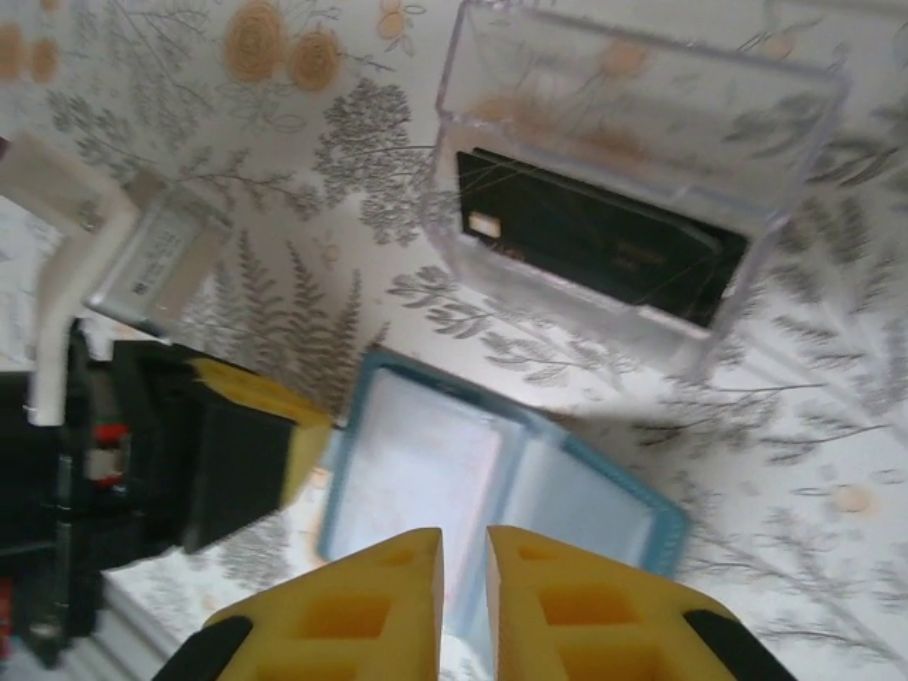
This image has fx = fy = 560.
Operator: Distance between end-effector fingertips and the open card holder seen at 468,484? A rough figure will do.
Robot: 13 centimetres
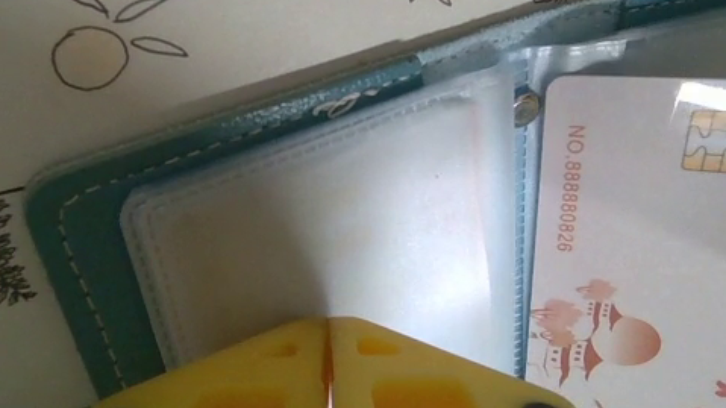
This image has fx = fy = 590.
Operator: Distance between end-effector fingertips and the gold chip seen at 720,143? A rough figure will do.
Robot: 7 centimetres
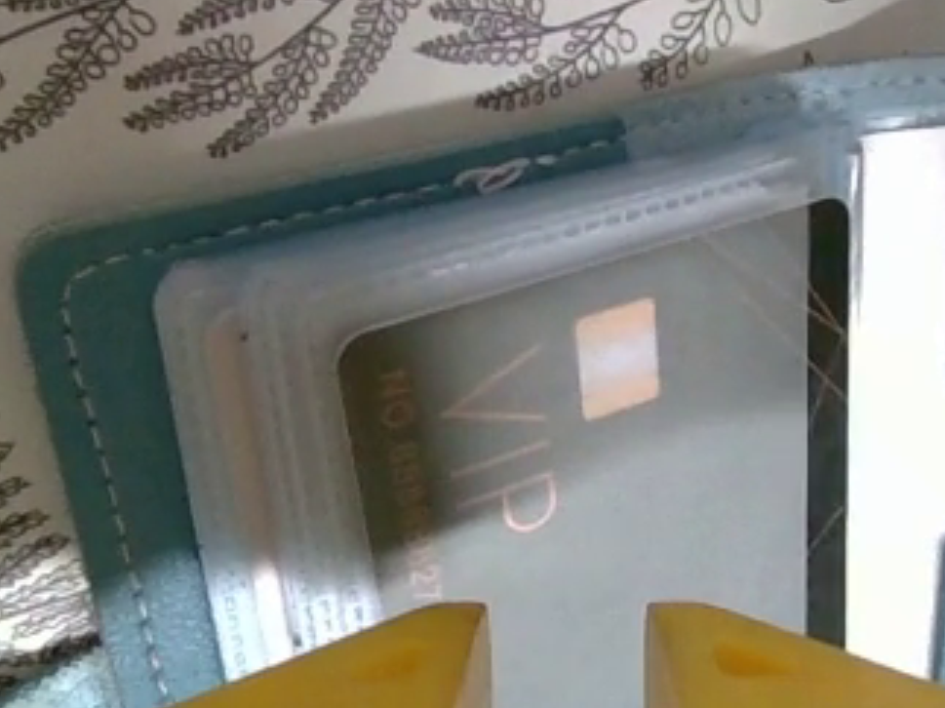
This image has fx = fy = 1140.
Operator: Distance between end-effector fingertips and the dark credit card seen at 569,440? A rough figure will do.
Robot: 2 centimetres
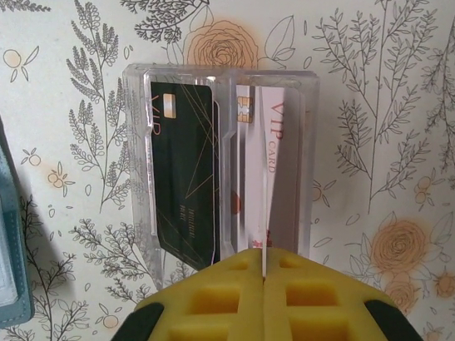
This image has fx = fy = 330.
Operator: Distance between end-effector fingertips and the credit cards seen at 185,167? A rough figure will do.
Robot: 7 centimetres
